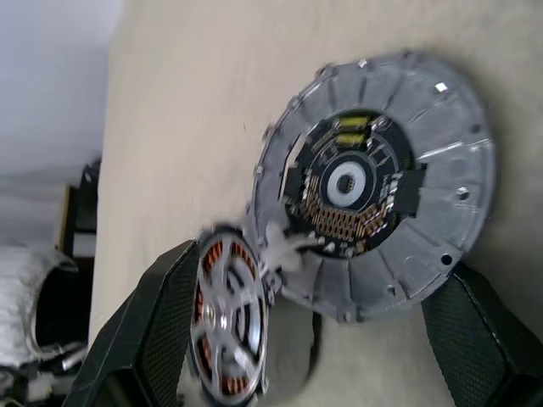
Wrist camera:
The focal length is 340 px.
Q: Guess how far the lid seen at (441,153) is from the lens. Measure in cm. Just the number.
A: 9.0
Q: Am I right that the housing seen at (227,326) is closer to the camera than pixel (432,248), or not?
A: No.
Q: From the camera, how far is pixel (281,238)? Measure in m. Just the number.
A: 0.114
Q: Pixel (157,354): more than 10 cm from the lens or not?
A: No.
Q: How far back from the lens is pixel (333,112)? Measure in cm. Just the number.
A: 12.0
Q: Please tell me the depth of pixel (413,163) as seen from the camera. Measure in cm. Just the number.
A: 9.6
